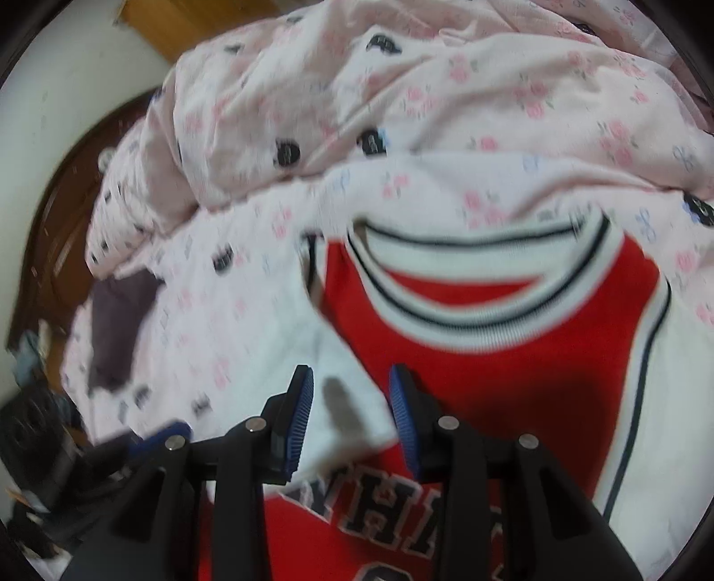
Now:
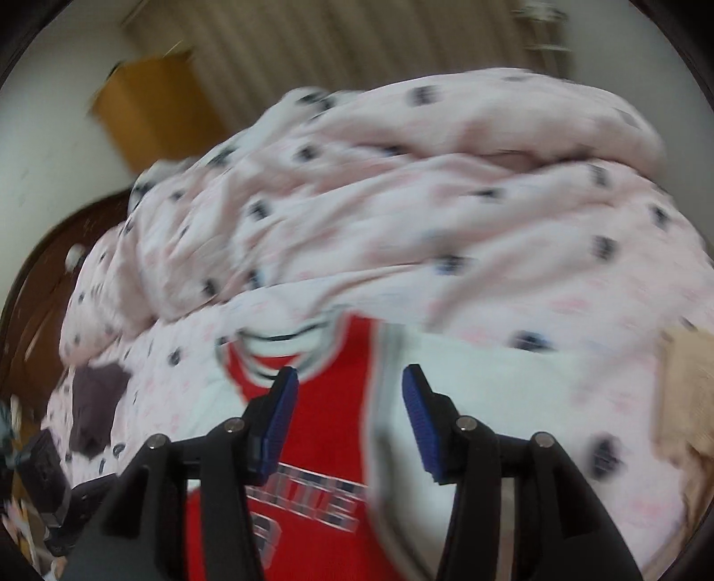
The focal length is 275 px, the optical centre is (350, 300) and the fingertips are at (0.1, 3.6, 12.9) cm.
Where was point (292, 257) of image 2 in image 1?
[457, 112]
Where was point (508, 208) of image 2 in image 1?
out of view
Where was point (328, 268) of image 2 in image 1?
[537, 145]
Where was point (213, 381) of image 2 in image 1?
[291, 306]
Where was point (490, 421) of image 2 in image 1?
out of view
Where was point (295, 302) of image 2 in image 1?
[476, 186]
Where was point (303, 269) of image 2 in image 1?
[485, 134]
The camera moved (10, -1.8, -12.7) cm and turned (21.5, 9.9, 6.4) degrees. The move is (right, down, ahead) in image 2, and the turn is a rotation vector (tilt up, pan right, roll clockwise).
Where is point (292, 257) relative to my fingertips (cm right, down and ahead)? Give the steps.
Match in image 1: (457, 112)
Lens distortion: too large to triangulate
Estimated depth ≈ 30.8 cm
Right of the camera ≈ -6.7 cm
Down from the camera ≈ -4.9 cm
Offset = (right, down, depth) - fingertips = (-6.7, -4.9, 30.8) - (0.1, 3.6, 12.9) = (-6.8, -8.5, 17.9) cm
Would closing now pinch that exact spot? no
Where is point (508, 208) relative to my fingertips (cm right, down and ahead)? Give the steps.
Match in image 1: out of view, so can't triangulate
Estimated depth ≈ 20.6 cm
Right of the camera ≈ 14.1 cm
Down from the camera ≈ -8.2 cm
Offset = (right, down, depth) - fingertips = (14.1, -8.2, 20.6) - (0.1, 3.6, 12.9) = (14.0, -11.8, 7.7) cm
Would closing now pinch that exact spot? no
